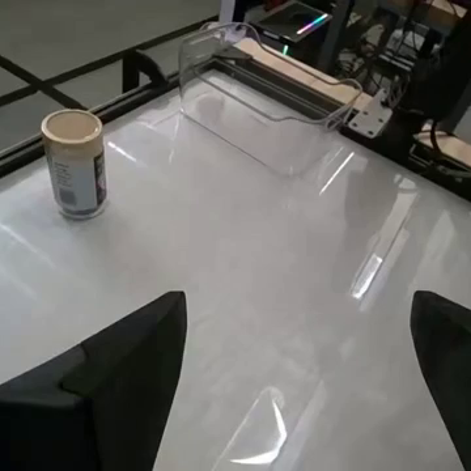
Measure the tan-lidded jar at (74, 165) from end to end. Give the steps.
Physical size: about 12.2 cm
Opposite edges: (70, 111), (78, 218)
Apparent size = sqrt((78 - 70)^2 + (218 - 111)^2) = 107 px
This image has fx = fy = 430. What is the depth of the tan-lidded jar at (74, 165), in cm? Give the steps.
Distance from the camera = focal length * physical size / apparent size = 430 * 12.2 / 107 = 49.0 cm
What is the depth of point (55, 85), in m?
2.166
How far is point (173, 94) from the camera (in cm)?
71.9
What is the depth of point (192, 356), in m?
0.421
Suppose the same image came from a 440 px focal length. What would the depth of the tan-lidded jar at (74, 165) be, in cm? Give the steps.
Distance from the camera = focal length * physical size / apparent size = 440 * 12.2 / 107 = 50.2 cm
